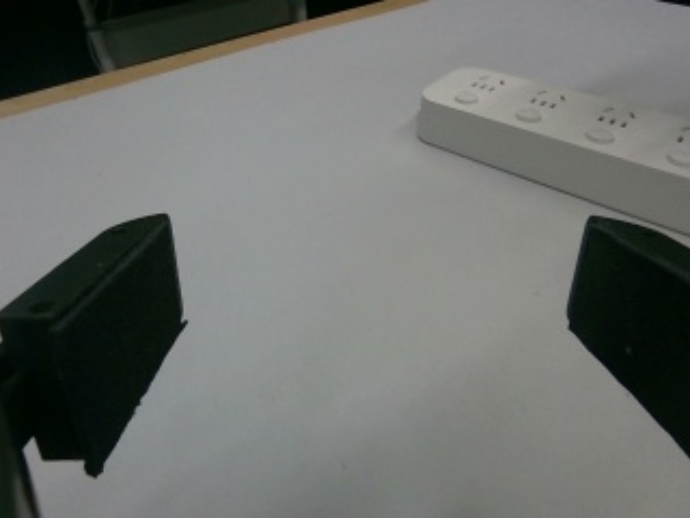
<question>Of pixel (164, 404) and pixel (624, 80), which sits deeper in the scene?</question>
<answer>Farther: pixel (624, 80)</answer>
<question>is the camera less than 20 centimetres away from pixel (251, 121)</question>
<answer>No.</answer>
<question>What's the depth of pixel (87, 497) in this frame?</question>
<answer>Around 16.2 centimetres.</answer>
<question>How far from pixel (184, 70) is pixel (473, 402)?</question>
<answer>That's roughly 43.1 centimetres.</answer>
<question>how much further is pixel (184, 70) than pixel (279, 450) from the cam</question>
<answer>by 29.4 centimetres</answer>
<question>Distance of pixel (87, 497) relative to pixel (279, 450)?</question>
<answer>Best guess: 6.8 centimetres.</answer>
